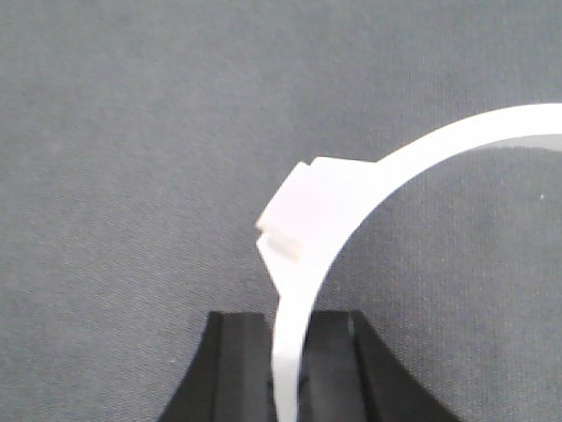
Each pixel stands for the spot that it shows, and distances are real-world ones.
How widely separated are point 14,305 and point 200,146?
0.15 metres

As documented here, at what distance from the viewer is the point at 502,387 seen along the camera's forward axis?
272mm

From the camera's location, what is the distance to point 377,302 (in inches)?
11.59

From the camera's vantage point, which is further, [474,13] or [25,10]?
[25,10]

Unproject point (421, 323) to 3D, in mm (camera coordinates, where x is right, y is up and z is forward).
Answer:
(76, -61, 287)

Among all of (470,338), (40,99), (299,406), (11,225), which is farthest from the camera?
(40,99)

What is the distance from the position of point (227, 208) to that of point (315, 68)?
11.3cm

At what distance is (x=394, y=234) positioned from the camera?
1.007ft

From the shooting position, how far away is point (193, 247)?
0.32m

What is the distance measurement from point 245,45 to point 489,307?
0.23 meters

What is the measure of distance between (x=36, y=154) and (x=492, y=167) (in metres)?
0.29

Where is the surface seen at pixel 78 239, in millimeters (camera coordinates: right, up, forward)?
(-126, -18, 334)

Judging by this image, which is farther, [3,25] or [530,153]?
[3,25]

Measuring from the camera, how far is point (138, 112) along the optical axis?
363 millimetres

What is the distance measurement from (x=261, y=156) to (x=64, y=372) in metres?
0.17

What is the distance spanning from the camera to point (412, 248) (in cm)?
30.2

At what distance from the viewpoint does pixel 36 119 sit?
0.37m

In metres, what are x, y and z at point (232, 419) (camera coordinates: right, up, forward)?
(-0.007, -0.032, 0.083)

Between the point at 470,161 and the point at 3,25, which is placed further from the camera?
the point at 3,25

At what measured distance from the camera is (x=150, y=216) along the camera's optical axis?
334 millimetres

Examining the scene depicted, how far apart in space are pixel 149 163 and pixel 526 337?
0.802 ft

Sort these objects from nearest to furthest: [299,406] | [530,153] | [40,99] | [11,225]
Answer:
[299,406] < [530,153] < [11,225] < [40,99]

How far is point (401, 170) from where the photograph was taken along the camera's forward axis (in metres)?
0.10
